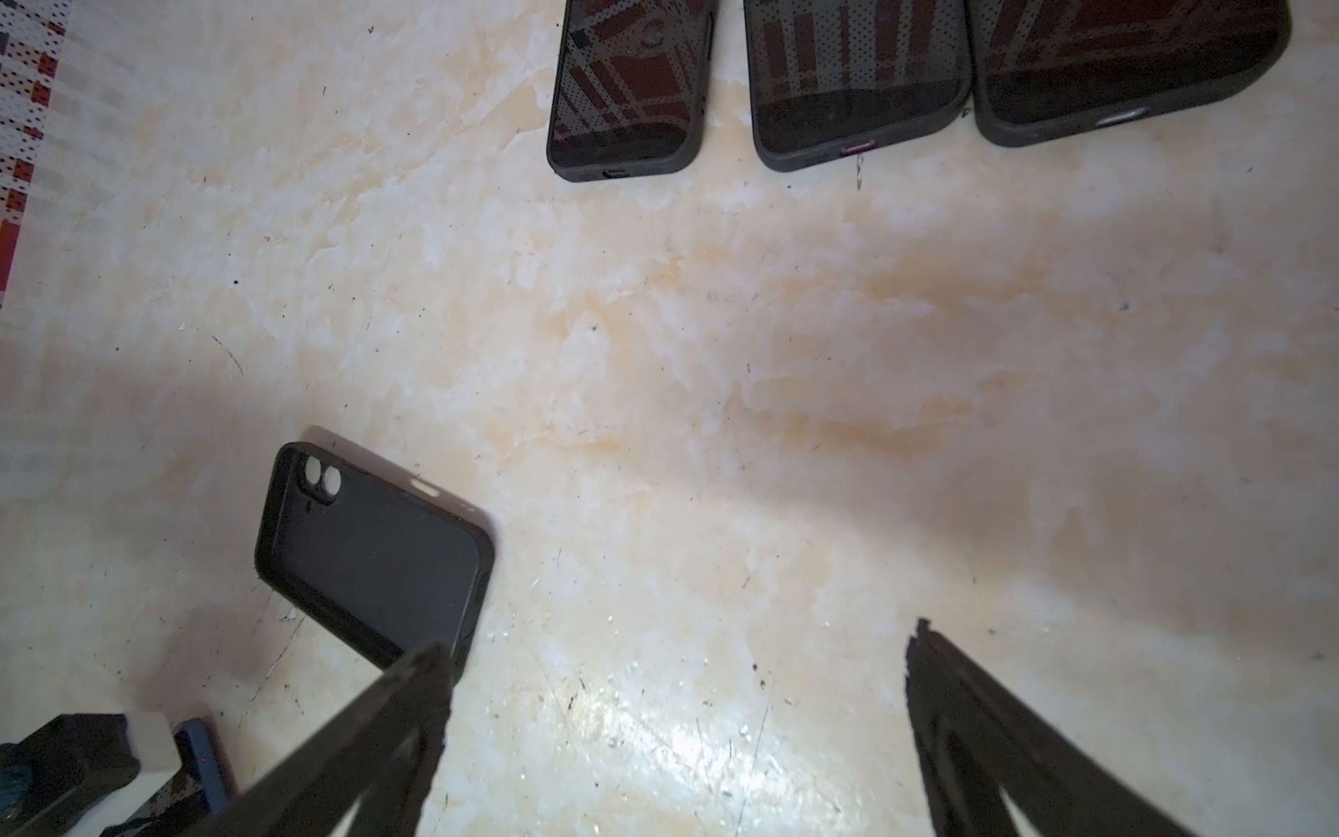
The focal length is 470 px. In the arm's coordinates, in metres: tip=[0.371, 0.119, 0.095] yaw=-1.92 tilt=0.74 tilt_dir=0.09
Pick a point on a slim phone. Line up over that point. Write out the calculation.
Slim phone: at (1081, 65)
Going straight down, the gripper lands at: (755, 600)
Error right in the picture ~ 0.111 m
Error up in the picture ~ 0.156 m
Picture right, in the arm's axes = (cos(yaw), sin(yaw)) = (cos(-1.92), sin(-1.92)) = (-0.342, -0.940)
Picture up, in the arm's axes = (-sin(yaw), cos(yaw)) = (0.940, -0.342)
Move = error right * picture right + error up * picture up = 0.111 * (-0.342, -0.940) + 0.156 * (0.940, -0.342) = (0.109, -0.158) m
New position = tip + move = (0.371, 0.119) + (0.109, -0.158) = (0.480, -0.039) m
Distance to move = sqrt(0.109**2 + (-0.158)**2) = 0.192 m
Lined up already (within 0.02 m)? 0.192 >= 0.02, so no
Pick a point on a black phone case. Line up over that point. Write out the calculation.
Black phone case: at (323, 533)
Going straight down, the gripper lands at: (755, 600)
Error right in the picture ~ -0.235 m
Error up in the picture ~ 0.019 m
Picture right, in the arm's axes = (cos(yaw), sin(yaw)) = (cos(-1.92), sin(-1.92)) = (-0.342, -0.940)
Picture up, in the arm's axes = (-sin(yaw), cos(yaw)) = (0.940, -0.342)
Move = error right * picture right + error up * picture up = -0.235 * (-0.342, -0.940) + 0.019 * (0.940, -0.342) = (0.098, 0.214) m
New position = tip + move = (0.371, 0.119) + (0.098, 0.214) = (0.469, 0.333) m
Distance to move = sqrt(0.098**2 + 0.214**2) = 0.235 m
Lined up already (within 0.02 m)? 0.235 >= 0.02, so no
